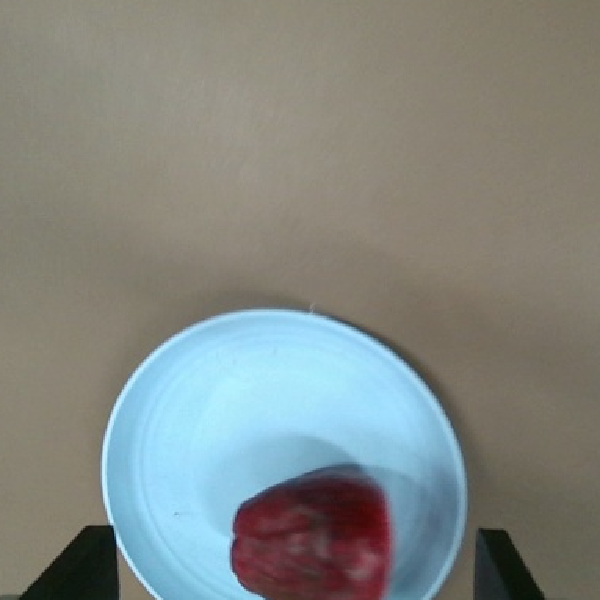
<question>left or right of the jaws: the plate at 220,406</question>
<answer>left</answer>
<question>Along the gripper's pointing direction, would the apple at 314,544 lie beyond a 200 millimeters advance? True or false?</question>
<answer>false</answer>
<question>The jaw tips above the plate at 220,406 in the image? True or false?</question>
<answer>false</answer>
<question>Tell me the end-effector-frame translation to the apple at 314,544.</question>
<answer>0.1 centimeters right, 4.9 centimeters down, 12.1 centimeters forward</answer>
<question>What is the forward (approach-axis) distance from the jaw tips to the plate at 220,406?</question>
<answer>17.7 centimeters</answer>
